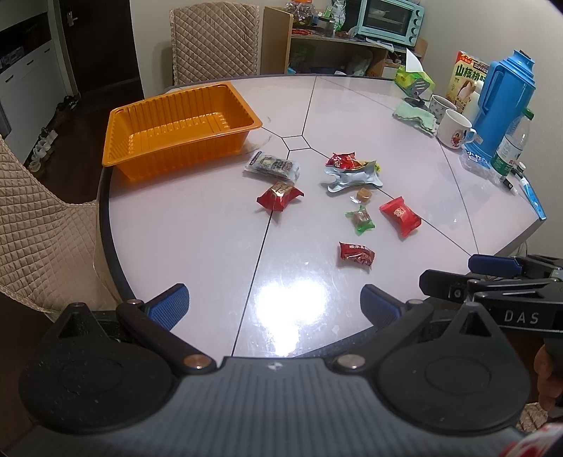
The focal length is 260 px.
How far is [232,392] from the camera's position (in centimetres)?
4.9

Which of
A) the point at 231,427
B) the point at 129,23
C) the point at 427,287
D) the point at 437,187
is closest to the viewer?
the point at 231,427

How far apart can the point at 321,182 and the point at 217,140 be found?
19.2cm

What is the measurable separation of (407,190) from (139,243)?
0.47 metres

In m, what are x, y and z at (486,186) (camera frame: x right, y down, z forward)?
(0.539, -0.091, 0.499)

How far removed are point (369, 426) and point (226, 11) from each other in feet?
4.64

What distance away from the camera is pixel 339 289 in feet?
1.07

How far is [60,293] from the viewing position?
577 millimetres

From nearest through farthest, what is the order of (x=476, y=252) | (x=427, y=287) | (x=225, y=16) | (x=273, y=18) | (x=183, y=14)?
(x=427, y=287) < (x=476, y=252) < (x=183, y=14) < (x=225, y=16) < (x=273, y=18)

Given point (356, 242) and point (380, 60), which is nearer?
point (356, 242)

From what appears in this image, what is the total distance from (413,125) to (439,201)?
28.6 centimetres

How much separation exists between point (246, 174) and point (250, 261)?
0.552 feet

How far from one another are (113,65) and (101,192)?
2.90m

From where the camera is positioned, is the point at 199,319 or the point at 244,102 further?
the point at 244,102

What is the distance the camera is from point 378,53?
1189mm

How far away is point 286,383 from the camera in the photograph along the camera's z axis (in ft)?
0.17

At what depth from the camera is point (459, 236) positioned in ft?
1.29

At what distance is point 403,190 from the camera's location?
0.45 metres

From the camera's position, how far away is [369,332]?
0.29m

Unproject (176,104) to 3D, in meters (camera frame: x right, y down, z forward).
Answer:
(-0.215, -0.259, 0.506)

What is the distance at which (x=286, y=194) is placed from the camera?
380mm

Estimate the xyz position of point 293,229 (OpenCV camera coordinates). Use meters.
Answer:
(0.028, 0.010, 0.379)
